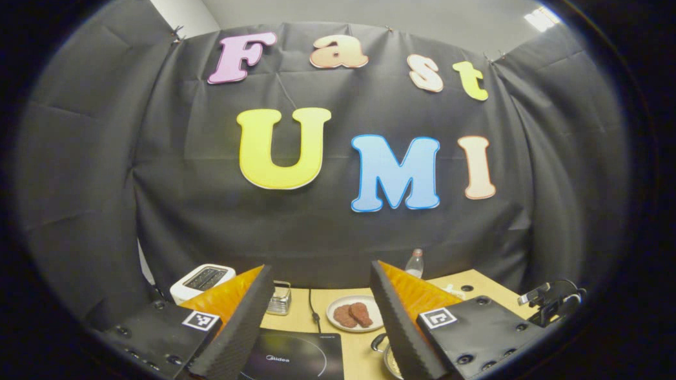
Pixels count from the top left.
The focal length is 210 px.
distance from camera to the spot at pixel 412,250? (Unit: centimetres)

~79.1 cm

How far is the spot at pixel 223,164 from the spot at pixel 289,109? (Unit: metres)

~0.338 m

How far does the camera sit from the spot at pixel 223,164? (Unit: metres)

~0.660 m

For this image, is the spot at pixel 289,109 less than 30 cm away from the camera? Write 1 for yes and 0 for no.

0

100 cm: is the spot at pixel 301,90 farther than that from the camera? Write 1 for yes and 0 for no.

0

